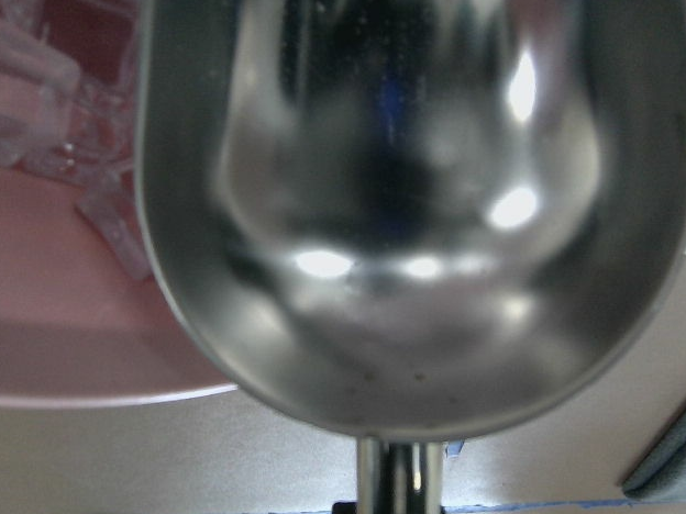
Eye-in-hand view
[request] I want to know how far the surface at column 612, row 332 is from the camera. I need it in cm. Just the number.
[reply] 9.2
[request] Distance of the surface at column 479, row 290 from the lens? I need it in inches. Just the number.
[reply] 3.8
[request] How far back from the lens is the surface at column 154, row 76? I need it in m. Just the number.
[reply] 0.096
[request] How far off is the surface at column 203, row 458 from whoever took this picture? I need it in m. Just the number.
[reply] 0.304
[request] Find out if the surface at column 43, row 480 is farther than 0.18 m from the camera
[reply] Yes.
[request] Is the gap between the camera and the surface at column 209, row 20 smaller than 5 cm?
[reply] No.
